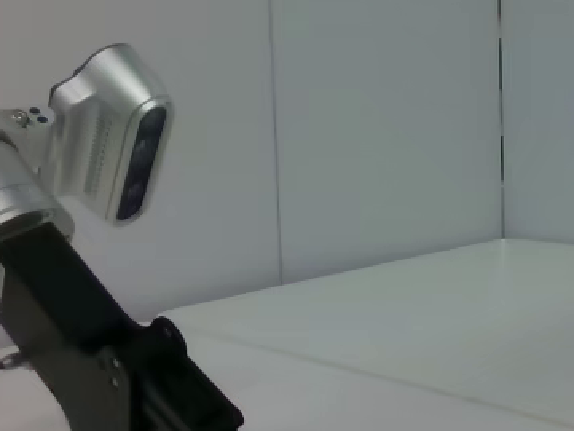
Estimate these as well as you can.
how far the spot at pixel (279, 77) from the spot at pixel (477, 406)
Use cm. 53.5 cm
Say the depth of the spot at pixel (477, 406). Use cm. 64.0 cm
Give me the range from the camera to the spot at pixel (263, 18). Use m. 1.051 m
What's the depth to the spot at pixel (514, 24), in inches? 49.8 in
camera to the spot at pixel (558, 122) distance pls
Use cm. 123.5 cm
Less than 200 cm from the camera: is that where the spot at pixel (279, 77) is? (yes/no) yes
